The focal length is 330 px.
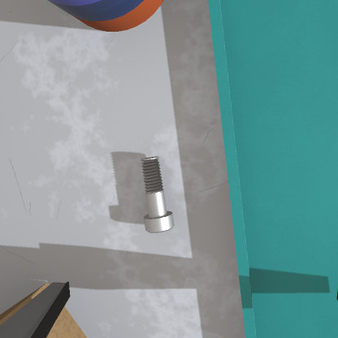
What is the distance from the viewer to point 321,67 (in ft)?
0.407

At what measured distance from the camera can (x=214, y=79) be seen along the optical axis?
0.136 m

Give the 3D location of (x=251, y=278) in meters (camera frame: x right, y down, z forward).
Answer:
(0.035, 0.047, 0.141)

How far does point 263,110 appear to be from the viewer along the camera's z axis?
13.1cm

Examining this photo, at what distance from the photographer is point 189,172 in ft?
0.472

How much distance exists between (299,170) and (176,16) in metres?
0.081

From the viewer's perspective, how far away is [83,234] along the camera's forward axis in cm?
15.9

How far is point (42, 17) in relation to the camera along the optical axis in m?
0.149

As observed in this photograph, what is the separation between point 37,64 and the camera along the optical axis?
0.152 metres

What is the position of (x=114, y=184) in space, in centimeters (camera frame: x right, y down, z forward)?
(-2.4, 0.7, 15.2)

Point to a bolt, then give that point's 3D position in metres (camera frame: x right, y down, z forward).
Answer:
(155, 198), at (-0.005, 0.012, 0.138)

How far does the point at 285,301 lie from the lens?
139 mm
